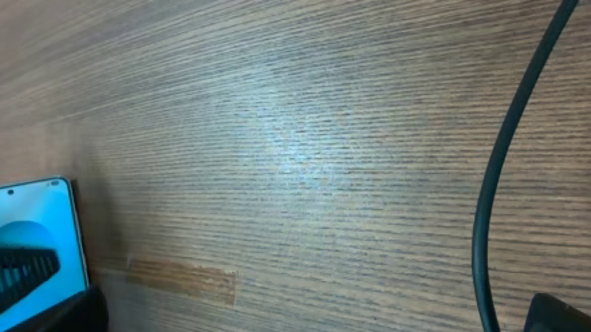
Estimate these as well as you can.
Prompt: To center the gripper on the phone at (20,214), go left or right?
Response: Left

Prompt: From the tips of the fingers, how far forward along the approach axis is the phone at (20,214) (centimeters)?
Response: 16.0 cm

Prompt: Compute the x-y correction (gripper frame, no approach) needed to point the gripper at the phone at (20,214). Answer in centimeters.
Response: Left: 18.9 cm, then down: 7.8 cm

